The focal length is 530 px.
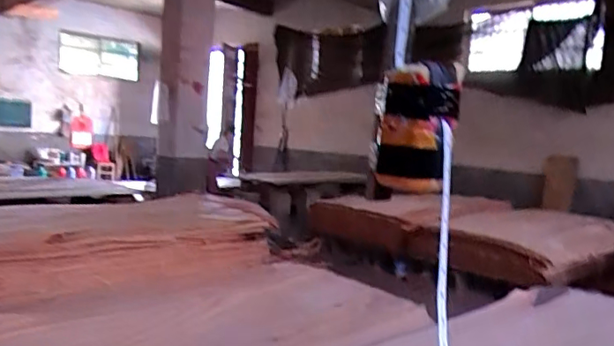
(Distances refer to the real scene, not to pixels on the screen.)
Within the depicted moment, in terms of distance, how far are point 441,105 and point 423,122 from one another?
4.4 cm

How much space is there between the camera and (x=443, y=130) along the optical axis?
0.66m

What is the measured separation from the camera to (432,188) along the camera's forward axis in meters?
0.69

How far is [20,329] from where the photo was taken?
7.456 feet

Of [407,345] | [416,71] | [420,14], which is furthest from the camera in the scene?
[407,345]

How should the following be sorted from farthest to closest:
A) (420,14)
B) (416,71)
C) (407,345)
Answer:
1. (407,345)
2. (420,14)
3. (416,71)

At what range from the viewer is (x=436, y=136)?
653 mm

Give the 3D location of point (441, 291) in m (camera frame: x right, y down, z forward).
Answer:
(0.176, 0.156, 0.690)

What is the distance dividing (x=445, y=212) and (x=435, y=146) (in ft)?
0.29

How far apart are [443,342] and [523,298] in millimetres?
1802

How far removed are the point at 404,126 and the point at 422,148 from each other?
0.04 m

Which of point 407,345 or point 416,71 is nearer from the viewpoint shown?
point 416,71

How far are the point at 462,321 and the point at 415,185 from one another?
4.889ft

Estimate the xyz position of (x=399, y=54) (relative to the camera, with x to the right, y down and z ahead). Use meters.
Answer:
(0.142, -0.183, 0.810)

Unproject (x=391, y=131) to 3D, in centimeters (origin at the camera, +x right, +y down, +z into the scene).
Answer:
(10.6, -5.2, 66.3)

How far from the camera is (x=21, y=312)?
2349 millimetres

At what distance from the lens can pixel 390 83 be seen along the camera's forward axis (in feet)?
2.18

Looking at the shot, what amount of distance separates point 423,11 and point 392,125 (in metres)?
0.20

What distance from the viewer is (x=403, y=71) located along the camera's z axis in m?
0.65

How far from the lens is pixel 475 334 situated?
1.83 meters

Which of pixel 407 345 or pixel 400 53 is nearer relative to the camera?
pixel 400 53

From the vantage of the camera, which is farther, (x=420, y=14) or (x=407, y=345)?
(x=407, y=345)

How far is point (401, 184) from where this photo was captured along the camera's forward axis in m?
0.68
